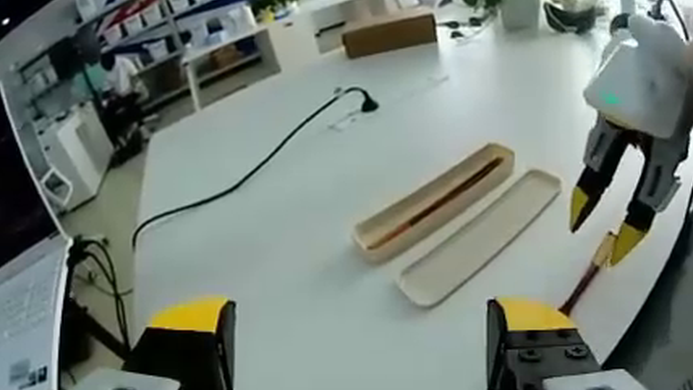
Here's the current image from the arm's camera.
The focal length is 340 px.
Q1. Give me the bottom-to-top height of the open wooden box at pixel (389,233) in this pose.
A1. 0.017 meters

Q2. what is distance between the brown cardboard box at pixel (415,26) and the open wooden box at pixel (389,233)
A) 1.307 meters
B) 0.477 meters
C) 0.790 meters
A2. C) 0.790 meters

